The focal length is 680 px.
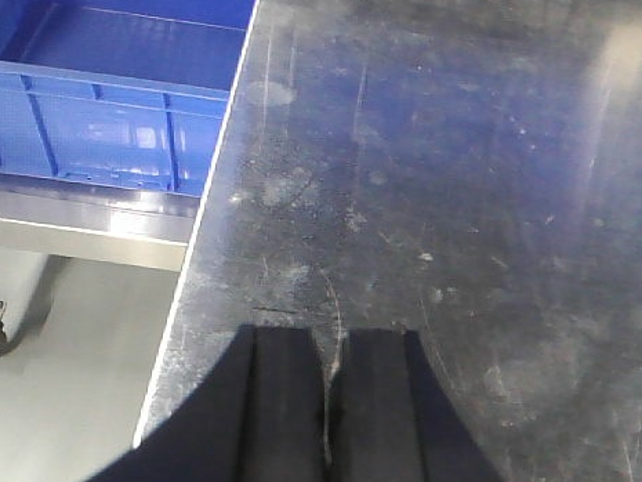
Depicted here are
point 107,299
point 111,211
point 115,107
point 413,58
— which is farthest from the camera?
point 107,299

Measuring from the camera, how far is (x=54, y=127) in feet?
2.352

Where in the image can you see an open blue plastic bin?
(75, 64)

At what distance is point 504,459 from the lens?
23.8 centimetres

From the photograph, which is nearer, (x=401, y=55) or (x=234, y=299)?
(x=234, y=299)

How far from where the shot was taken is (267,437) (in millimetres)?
90

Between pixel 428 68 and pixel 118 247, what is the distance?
0.520 meters

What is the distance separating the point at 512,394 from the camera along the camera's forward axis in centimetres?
25.2

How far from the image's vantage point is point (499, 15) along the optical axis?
0.387 metres

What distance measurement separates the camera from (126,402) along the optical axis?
105.7 cm

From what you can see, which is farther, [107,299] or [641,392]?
[107,299]

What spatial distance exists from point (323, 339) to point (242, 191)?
7.8cm

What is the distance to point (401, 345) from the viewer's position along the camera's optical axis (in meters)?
0.108

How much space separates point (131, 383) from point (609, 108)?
2.963 feet

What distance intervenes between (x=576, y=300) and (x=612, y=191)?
0.066m

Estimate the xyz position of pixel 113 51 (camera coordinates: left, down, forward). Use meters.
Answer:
(0.290, -0.265, 0.946)

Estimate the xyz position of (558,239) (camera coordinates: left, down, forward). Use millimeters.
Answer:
(-101, -1, 295)

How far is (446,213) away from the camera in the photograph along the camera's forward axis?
0.298m
